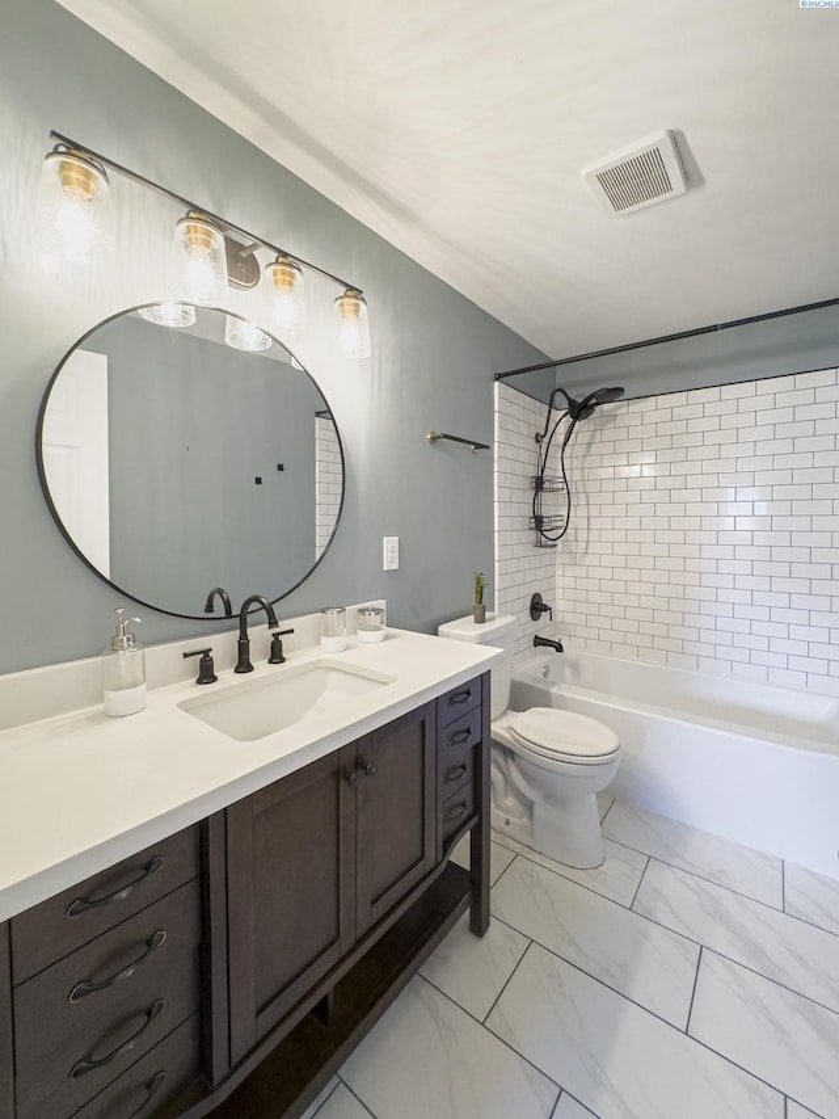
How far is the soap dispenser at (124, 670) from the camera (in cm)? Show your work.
Edge pixels: (122, 608), (122, 717)
Physical size ≈ 23.3 cm
Size in the image = 717 - 608 = 109 px
Focal length ≈ 450 px
Depth = focal length × physical size / size in the image = 450 × 23.3 / 109 = 96.2 cm
